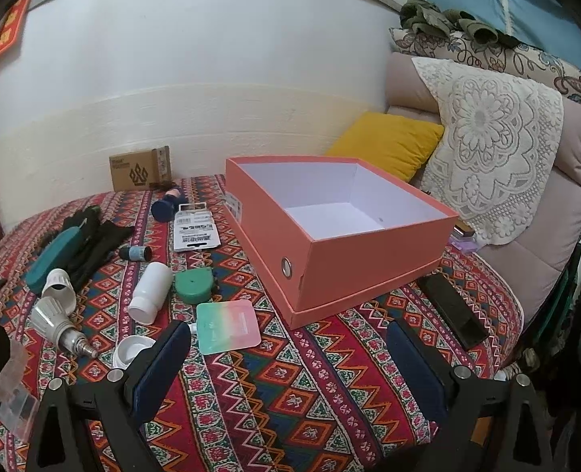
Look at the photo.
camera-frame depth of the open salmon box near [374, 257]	29.0 centimeters.
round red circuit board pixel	Can't see any round red circuit board.
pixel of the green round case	[196, 286]
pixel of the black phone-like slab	[453, 309]
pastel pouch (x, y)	[227, 327]
